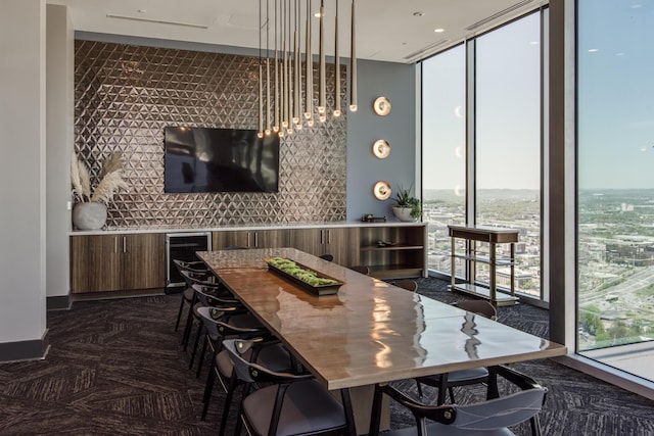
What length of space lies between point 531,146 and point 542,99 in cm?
59

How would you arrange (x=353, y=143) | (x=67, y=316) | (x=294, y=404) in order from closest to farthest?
(x=294, y=404), (x=67, y=316), (x=353, y=143)

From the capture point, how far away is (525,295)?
650 centimetres

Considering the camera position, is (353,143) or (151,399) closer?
(151,399)

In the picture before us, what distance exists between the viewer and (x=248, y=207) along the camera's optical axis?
7.78 m

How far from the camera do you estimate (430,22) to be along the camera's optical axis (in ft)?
22.0

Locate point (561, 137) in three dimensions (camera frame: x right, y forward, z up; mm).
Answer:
(1937, 4188, 667)

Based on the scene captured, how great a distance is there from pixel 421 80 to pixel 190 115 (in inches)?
158

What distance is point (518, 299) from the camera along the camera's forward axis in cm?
646

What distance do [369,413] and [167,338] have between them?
2831 mm

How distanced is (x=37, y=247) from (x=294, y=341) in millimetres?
3069

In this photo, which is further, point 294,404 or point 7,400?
point 7,400

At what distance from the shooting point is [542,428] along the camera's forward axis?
120 inches

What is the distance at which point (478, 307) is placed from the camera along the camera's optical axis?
3133 millimetres

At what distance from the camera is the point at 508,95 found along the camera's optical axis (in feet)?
22.2

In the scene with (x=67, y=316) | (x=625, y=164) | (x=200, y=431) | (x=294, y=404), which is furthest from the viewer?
(x=67, y=316)

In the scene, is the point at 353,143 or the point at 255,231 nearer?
the point at 255,231

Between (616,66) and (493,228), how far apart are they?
2959mm

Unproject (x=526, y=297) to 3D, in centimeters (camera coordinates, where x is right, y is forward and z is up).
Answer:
(254, 646, -102)

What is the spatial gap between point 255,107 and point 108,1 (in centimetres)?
253

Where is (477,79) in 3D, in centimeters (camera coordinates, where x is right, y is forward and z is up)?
(219, 738, 202)

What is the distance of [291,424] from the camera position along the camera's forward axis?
2121 mm

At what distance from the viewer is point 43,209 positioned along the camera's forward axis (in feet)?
14.6
